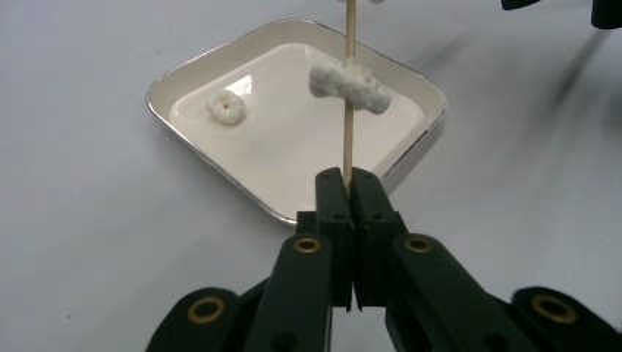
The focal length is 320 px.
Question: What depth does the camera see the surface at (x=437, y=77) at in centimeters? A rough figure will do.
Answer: Roughly 26 cm

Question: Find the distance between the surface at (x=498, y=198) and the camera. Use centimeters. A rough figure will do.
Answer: Roughly 19 cm

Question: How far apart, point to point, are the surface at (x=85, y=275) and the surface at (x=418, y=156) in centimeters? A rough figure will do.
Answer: Roughly 19 cm

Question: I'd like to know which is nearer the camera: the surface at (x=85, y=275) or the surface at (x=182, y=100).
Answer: The surface at (x=85, y=275)

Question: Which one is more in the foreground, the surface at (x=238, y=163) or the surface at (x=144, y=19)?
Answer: The surface at (x=238, y=163)

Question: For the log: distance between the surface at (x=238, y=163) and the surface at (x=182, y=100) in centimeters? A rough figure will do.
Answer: Roughly 7 cm

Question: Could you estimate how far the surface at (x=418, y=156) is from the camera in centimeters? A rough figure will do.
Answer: Roughly 20 cm

